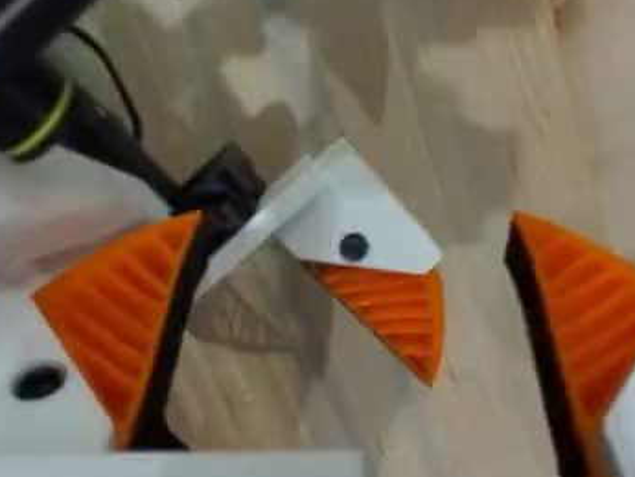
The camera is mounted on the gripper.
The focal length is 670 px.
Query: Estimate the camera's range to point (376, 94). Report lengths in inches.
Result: approx. 15.4 in
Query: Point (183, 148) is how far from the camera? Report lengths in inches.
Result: approx. 16.0 in
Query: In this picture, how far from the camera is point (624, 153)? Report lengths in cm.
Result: approx. 39.3 cm
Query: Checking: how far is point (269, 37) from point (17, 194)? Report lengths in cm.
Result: approx. 23.8 cm
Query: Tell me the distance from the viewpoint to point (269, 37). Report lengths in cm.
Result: approx. 38.5 cm
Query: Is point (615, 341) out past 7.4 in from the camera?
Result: no
